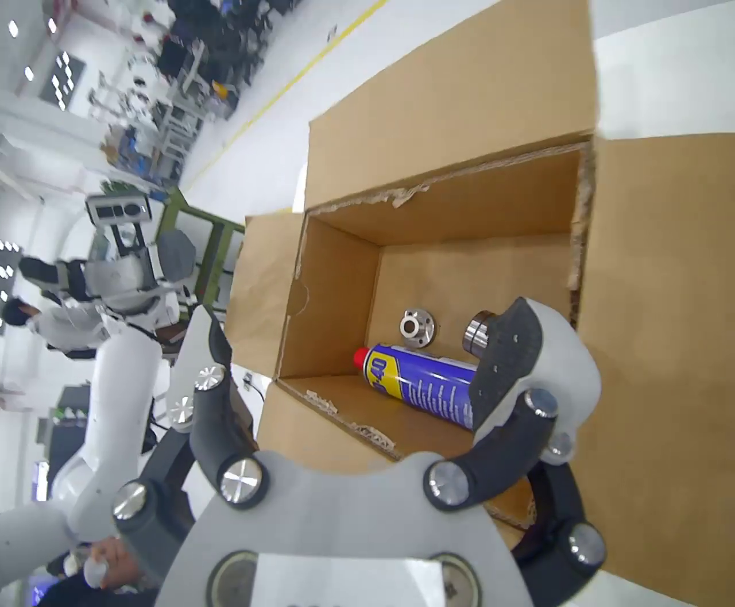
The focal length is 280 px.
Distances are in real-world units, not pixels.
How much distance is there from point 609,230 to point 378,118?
0.220 metres

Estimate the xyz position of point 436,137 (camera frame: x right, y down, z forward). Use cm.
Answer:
(6.4, -12.9, 21.4)

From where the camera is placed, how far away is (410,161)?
0.762ft

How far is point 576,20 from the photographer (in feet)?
0.467

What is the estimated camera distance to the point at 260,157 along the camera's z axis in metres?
2.852

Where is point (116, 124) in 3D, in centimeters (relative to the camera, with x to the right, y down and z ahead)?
(-388.1, -281.2, 412.2)

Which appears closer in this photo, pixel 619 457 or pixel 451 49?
pixel 619 457

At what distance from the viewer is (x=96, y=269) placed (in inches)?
11.37

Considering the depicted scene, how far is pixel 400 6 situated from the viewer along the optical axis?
1.670 meters

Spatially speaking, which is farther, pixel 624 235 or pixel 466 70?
pixel 466 70

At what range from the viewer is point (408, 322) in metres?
0.387

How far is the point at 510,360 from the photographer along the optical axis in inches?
3.22

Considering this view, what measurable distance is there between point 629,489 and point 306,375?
0.341 metres

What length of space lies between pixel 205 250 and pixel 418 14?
2000mm

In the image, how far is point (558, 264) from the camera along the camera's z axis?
27.6cm

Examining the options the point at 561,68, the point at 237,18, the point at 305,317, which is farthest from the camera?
the point at 237,18

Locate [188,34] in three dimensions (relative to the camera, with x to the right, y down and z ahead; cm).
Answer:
(-219.0, -342.8, 324.5)

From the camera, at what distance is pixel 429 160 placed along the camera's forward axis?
219 millimetres

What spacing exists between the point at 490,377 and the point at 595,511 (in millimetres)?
112

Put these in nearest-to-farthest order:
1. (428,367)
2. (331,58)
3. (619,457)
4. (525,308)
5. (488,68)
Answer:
(525,308) < (619,457) < (488,68) < (428,367) < (331,58)

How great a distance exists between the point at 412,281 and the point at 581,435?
295mm

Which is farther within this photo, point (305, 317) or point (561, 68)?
point (305, 317)

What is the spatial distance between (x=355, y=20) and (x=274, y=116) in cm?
120.4
